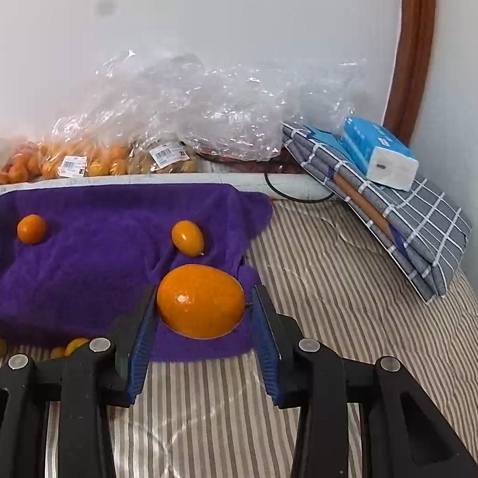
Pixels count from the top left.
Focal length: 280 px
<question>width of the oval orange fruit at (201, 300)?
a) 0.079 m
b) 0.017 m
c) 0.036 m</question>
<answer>c</answer>
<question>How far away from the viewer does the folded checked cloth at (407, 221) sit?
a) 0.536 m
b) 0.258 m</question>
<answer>b</answer>
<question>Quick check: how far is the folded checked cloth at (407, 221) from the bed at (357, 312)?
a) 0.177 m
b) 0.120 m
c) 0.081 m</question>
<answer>b</answer>
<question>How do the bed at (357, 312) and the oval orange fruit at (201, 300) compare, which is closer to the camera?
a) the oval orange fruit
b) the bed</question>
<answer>a</answer>
